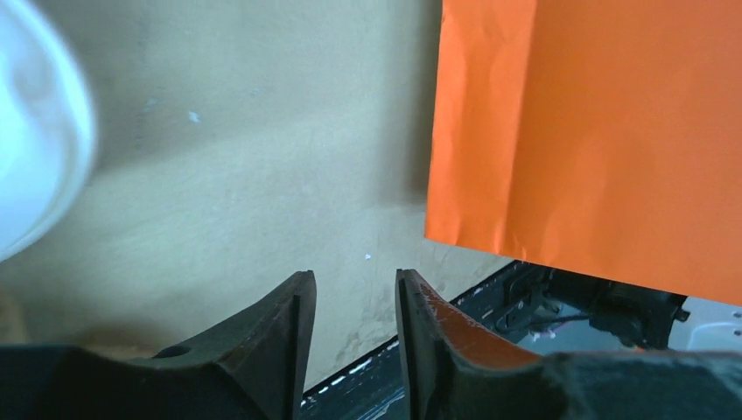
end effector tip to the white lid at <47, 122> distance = 159 mm.
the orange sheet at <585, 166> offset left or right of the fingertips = Right by 127 mm.
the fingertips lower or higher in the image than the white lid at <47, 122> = Lower.
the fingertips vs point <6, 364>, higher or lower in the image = Higher.
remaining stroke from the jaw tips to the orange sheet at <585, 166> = 82 mm.
